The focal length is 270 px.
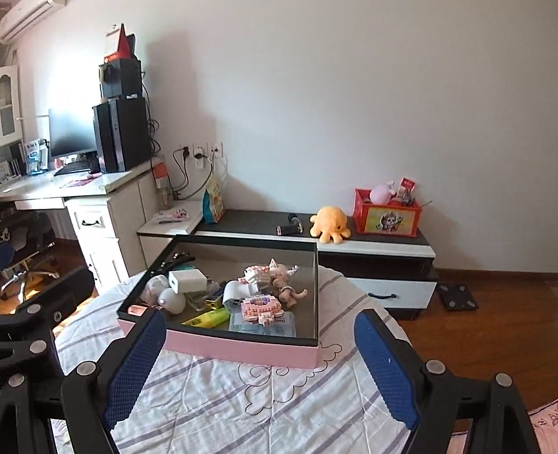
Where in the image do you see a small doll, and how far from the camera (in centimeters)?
[290,289], 42.0 centimeters

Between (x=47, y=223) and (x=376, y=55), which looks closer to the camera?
(x=376, y=55)

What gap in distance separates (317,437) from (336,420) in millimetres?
31

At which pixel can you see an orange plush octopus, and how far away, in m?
(330, 224), 1.233 m

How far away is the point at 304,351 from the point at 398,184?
1.33 meters

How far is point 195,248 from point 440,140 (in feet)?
4.63

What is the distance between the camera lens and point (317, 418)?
253mm

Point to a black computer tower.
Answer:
(121, 133)

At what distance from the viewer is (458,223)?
57.52 inches

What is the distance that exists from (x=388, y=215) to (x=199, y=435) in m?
1.25

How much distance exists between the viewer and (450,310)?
132.7 centimetres

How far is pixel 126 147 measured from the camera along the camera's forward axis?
3.800 feet

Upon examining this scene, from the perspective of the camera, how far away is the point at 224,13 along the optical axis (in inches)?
43.34

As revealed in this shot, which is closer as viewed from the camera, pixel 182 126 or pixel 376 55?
pixel 376 55

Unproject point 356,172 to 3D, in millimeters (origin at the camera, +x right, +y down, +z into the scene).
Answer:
(415, -292, 1415)

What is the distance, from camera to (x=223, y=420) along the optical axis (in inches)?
9.76

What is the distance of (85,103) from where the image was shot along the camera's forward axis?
1194mm

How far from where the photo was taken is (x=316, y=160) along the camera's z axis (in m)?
1.41

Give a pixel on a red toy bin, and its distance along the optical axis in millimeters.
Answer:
(387, 213), 1268 millimeters

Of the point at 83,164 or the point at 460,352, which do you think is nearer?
the point at 460,352

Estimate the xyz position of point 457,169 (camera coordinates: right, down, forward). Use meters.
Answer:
(1.047, -0.346, 1.328)
